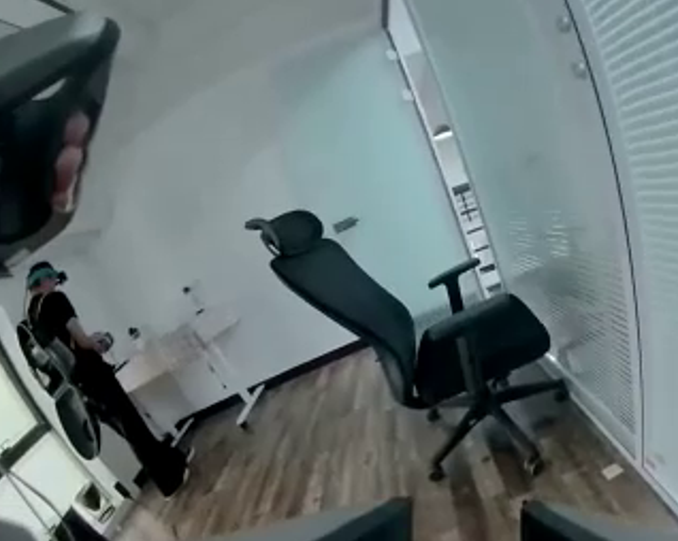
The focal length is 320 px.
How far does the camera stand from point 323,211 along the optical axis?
2.63 metres

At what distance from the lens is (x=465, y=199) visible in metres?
2.48

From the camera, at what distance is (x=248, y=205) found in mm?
2740

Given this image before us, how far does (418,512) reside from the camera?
917 mm

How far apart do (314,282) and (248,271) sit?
1.92m

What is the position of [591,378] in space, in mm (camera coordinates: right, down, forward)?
(845, 349, 816)

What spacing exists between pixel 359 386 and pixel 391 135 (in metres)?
1.86

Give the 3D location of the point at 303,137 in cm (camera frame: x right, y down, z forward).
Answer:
(-30.2, -100.8, 259.6)

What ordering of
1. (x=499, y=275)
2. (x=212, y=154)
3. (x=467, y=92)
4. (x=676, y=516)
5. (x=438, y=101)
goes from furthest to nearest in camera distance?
(x=212, y=154) > (x=438, y=101) > (x=499, y=275) > (x=467, y=92) > (x=676, y=516)

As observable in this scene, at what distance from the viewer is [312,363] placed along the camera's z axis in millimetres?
2866

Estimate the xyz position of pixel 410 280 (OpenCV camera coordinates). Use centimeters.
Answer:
(55.8, 6.7, 257.5)

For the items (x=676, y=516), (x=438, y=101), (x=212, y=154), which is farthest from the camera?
(x=212, y=154)

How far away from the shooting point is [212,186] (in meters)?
2.78

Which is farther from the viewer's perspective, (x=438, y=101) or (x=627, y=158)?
(x=438, y=101)

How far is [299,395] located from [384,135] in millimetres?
2099

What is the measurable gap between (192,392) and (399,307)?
2.61m

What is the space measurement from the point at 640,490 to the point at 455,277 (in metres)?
1.06

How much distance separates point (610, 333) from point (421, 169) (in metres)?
2.05

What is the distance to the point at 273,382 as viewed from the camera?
9.675 feet

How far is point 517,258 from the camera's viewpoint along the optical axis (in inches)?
48.84

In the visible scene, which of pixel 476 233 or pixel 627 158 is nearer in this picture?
pixel 627 158

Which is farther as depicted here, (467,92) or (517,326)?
(467,92)

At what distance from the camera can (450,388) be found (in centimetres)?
91.0
